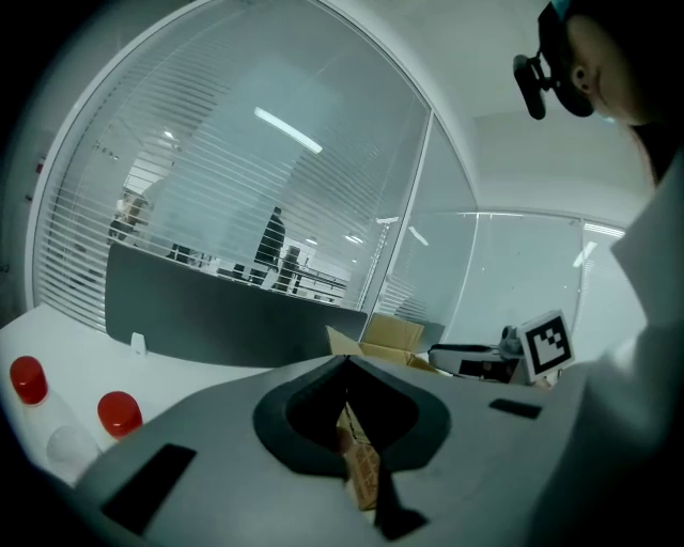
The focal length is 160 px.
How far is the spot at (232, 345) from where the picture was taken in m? 0.358 meters.
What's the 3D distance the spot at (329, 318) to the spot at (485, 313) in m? 1.652 meters.
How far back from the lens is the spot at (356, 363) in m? 0.091 meters.
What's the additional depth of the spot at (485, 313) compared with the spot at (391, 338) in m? 0.853 meters.
